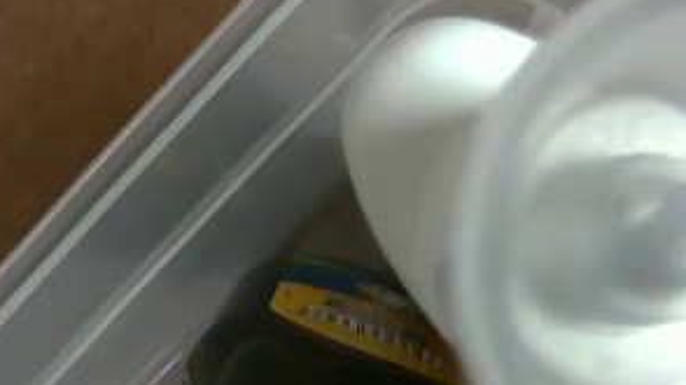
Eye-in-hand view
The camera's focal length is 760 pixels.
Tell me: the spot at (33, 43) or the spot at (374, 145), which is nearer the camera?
the spot at (374, 145)
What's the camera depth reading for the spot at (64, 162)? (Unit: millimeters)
197 millimetres
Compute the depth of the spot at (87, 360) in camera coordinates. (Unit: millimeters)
193 millimetres
